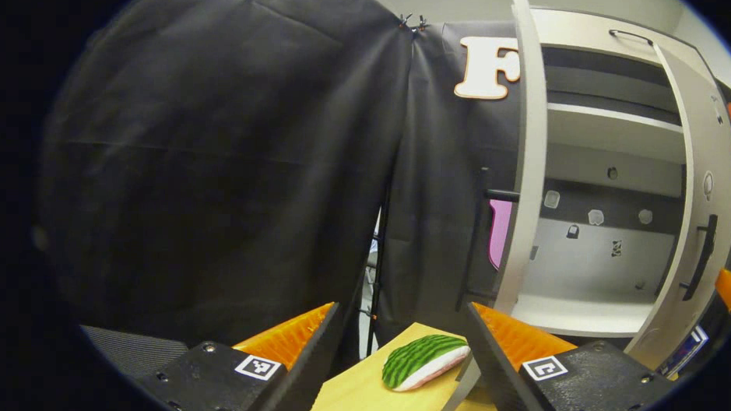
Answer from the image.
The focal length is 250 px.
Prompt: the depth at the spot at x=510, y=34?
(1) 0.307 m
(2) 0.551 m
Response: 2

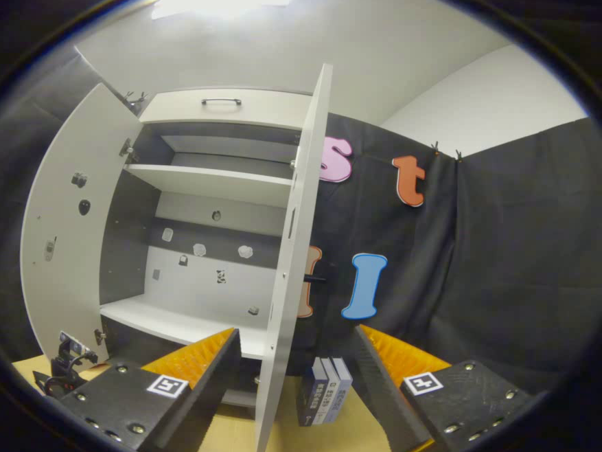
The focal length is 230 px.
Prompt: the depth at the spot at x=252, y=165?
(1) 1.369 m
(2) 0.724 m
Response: 2

